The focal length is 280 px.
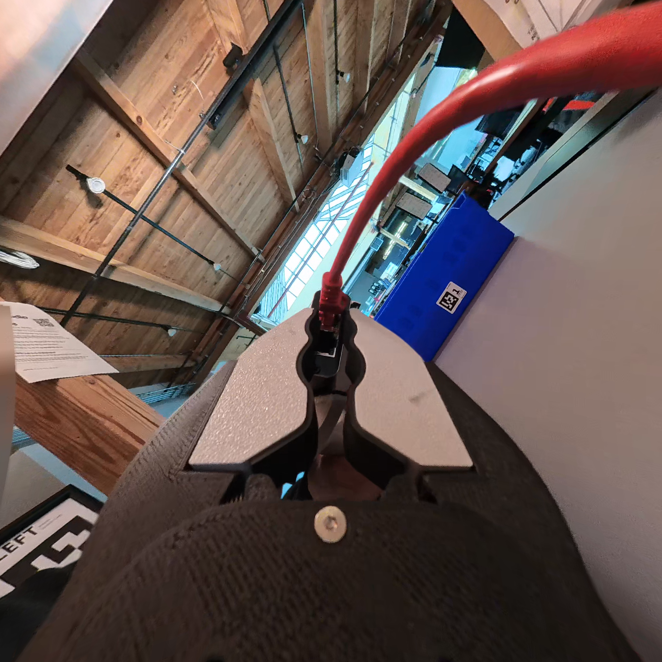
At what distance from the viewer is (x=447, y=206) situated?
342.2 cm

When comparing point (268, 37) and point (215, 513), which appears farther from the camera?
point (268, 37)

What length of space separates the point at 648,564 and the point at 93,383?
3.753ft

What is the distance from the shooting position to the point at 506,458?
6.5cm

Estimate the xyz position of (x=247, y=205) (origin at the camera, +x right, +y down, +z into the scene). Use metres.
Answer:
(-1.367, -2.055, 4.541)

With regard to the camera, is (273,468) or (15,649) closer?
(273,468)

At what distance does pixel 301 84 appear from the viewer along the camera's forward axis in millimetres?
4005

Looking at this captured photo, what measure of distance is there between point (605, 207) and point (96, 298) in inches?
159.86

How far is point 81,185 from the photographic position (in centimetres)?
236.1

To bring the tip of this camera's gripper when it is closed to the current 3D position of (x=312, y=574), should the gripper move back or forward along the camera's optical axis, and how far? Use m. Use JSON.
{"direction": "back", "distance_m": 0.101}

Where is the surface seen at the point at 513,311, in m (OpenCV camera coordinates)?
(0.181, -0.020, 0.276)

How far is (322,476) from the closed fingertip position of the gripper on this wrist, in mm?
144

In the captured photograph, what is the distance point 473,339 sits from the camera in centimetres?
32.4

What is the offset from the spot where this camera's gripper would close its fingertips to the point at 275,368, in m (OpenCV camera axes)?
(-0.019, 0.020, -0.053)

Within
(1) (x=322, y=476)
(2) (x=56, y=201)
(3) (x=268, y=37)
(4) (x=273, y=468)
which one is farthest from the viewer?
(3) (x=268, y=37)

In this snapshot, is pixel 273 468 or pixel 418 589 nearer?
pixel 418 589

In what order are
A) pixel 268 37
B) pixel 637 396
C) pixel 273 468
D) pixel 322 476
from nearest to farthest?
pixel 273 468 < pixel 637 396 < pixel 322 476 < pixel 268 37

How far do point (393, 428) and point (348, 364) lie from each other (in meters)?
0.037

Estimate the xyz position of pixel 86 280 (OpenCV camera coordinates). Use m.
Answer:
(-2.534, -0.528, 2.881)

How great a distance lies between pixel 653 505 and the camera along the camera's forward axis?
0.096m

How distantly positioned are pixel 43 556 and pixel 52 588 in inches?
15.05

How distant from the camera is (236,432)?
0.070 m

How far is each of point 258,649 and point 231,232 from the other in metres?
4.910

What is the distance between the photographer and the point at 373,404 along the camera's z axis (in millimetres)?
78

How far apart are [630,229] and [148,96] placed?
345.1 cm

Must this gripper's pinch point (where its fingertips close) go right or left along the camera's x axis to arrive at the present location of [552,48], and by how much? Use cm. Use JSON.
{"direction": "right", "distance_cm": 3.1}

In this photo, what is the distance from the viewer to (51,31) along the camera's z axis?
3.397ft
